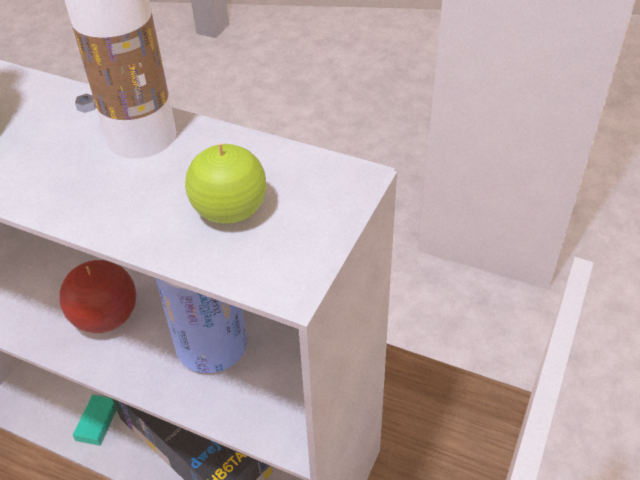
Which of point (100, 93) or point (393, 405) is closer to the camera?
point (100, 93)

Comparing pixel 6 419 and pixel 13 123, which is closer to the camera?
pixel 13 123

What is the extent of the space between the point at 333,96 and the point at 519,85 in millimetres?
1217

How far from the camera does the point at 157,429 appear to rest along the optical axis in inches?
35.16

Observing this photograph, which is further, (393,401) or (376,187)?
(393,401)

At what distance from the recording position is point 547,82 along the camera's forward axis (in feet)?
5.859

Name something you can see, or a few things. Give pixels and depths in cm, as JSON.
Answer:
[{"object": "block", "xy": [95, 420], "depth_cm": 96.4}]

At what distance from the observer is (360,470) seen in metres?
0.864

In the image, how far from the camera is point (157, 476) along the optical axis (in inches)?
36.52

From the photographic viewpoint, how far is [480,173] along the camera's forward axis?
2056 millimetres

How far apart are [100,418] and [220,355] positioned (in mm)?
316

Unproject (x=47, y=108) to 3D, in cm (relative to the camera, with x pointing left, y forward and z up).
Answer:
(24.7, 68.9, 11.9)

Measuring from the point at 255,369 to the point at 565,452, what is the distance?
1.376 m

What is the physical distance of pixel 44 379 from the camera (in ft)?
3.377

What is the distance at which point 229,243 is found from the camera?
56.6 cm

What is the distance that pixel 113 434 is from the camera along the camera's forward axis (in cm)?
96.9

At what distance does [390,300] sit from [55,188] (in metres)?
1.694

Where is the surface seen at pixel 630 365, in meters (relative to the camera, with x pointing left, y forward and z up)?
(-0.843, 2.061, -0.341)
